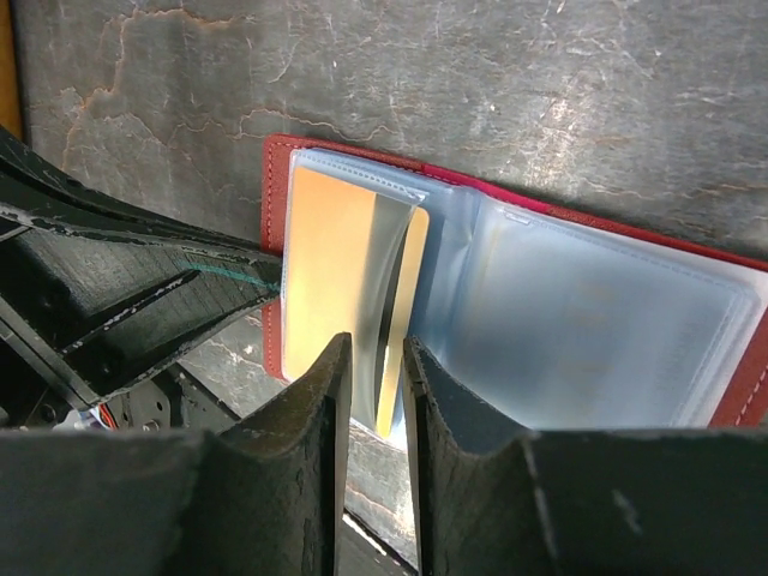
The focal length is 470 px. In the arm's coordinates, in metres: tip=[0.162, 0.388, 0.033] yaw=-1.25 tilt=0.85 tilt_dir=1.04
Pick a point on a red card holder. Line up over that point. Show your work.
Red card holder: at (742, 407)
Going straight down, the gripper lands at: (387, 338)
Error right in the image ≈ 0.095 m
Error up in the image ≈ -0.001 m
Image right, in the arm's axes = (cos(yaw), sin(yaw)) = (cos(-1.25), sin(-1.25)) = (0.315, -0.949)
Image up, in the arm's axes = (-sin(yaw), cos(yaw)) = (0.949, 0.315)
Move = error right × image right + error up × image up = 0.095 × (0.315, -0.949) + (-0.001) × (0.949, 0.315) = (0.029, -0.090) m
New position = tip + move = (0.162, 0.388) + (0.029, -0.090) = (0.191, 0.298) m
Distance to move = √(0.029² + (-0.090)²) = 0.095 m
Lined up before the move (within 0.02 m)? 0.095 ≥ 0.02, so no
